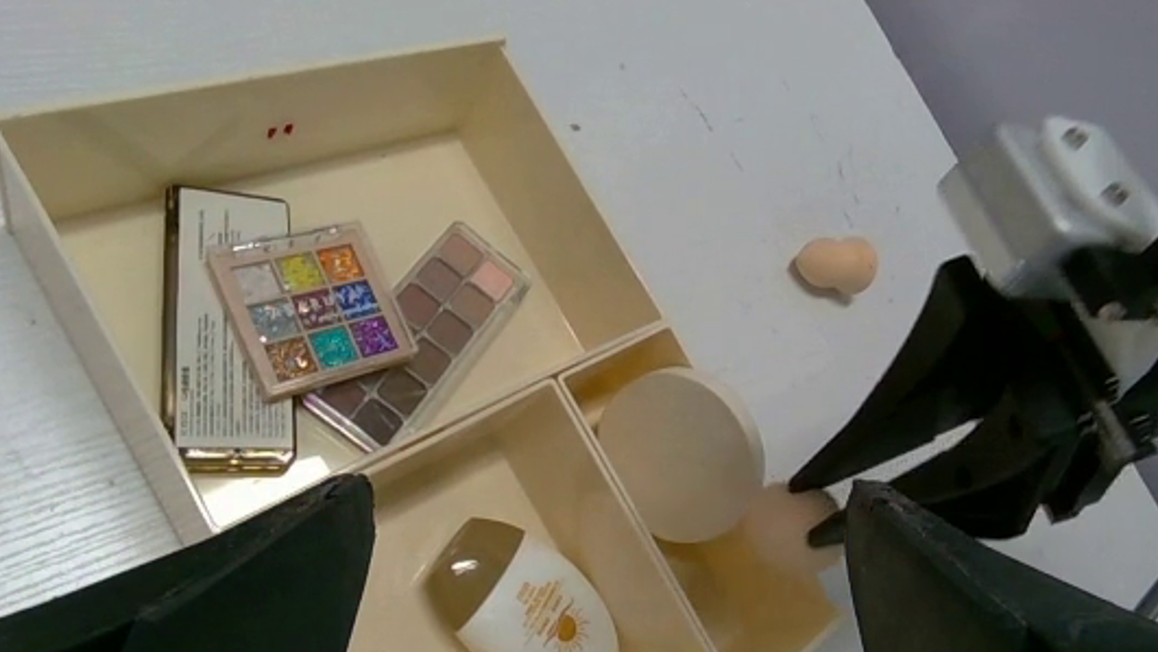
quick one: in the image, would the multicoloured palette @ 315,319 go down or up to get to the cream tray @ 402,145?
Up

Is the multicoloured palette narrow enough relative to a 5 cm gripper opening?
No

